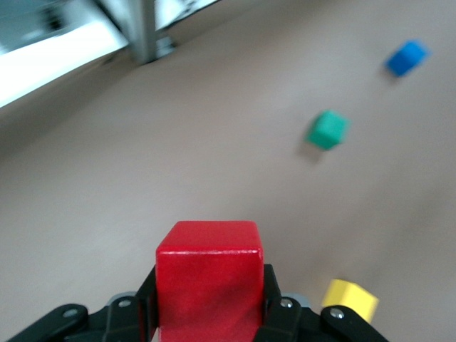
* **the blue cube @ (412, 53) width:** 5 centimeters
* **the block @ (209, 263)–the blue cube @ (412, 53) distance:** 66 centimeters
